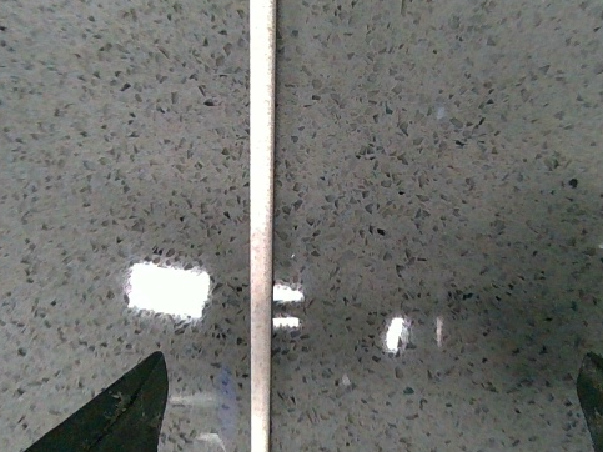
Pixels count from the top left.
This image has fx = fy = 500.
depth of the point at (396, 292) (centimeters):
15.2
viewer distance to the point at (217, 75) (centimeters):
15.0
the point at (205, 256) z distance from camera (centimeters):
15.5
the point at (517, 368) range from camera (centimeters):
15.1
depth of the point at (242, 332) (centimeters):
15.6
